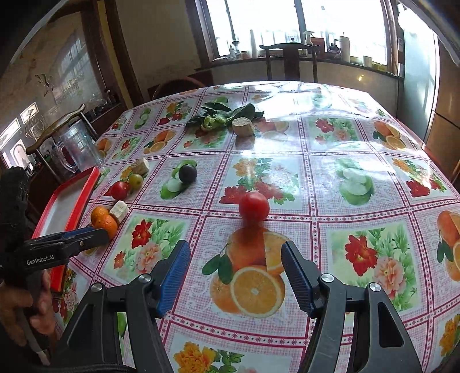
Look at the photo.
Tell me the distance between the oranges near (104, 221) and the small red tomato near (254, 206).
193 mm
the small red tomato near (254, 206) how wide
30 mm
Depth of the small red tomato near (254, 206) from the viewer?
169 mm
